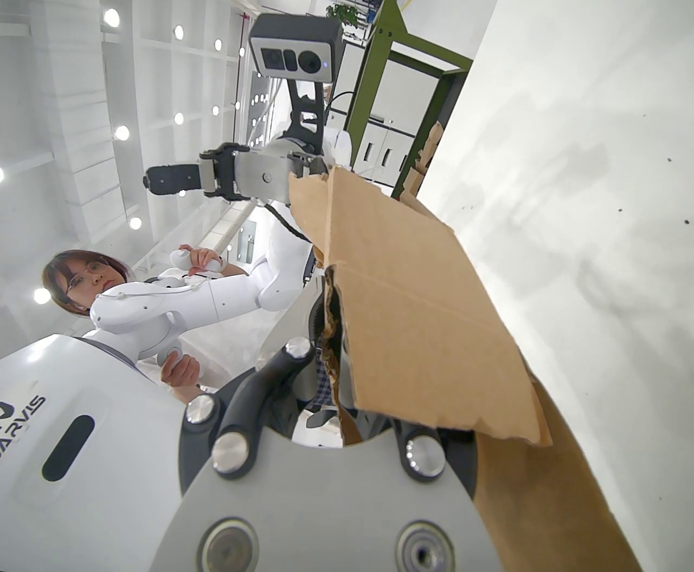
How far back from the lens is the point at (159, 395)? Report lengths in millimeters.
352 mm

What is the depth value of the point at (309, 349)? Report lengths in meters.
0.084 m

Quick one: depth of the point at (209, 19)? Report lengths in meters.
4.743 m

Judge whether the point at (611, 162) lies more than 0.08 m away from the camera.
yes

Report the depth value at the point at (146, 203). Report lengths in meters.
4.565 m

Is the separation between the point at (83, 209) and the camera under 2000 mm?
no

